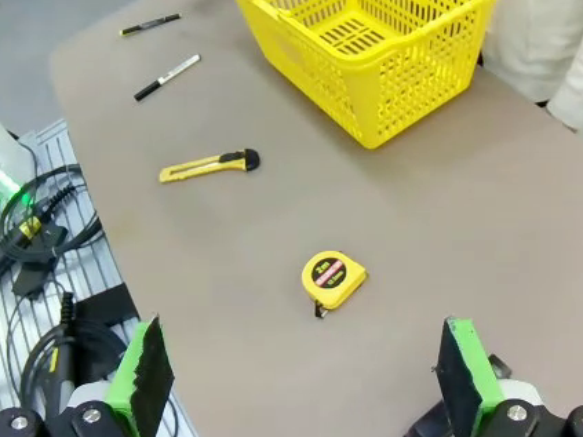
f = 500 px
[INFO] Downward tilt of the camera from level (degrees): 55 deg
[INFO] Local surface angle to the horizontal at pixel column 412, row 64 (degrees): 80 deg
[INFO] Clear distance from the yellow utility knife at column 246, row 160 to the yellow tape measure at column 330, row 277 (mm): 173 mm
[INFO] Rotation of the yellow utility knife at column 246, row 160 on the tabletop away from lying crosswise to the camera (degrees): 1 deg
